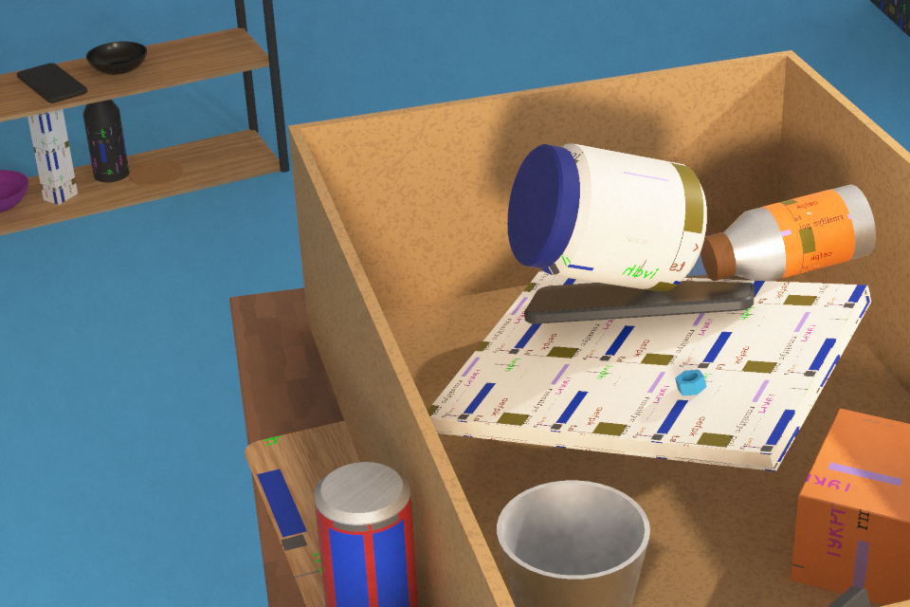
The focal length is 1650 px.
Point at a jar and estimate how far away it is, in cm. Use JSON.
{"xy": [607, 216], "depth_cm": 103.2}
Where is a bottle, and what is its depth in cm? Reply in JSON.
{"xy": [792, 237], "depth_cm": 107.5}
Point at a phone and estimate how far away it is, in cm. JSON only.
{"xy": [636, 301], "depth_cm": 108.4}
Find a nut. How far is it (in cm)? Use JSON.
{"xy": [690, 382], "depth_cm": 100.5}
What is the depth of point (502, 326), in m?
1.144
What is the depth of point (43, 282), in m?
2.625
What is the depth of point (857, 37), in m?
3.328
